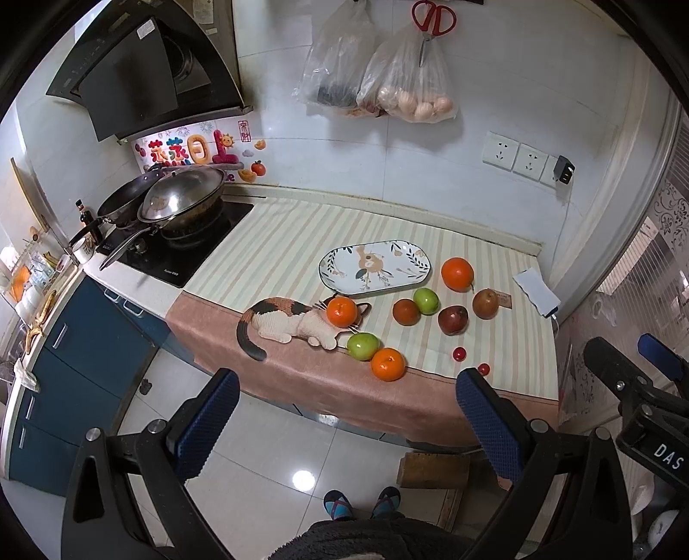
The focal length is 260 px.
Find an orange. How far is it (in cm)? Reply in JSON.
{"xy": [341, 311], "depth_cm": 53.5}
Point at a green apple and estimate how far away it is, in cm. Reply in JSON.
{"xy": [363, 346], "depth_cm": 48.7}
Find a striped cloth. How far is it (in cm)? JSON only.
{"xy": [276, 241], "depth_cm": 74.1}
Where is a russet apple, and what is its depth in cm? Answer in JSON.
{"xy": [485, 304], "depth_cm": 53.7}
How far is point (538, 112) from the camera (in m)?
0.401
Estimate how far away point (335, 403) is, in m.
0.540
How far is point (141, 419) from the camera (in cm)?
104.8
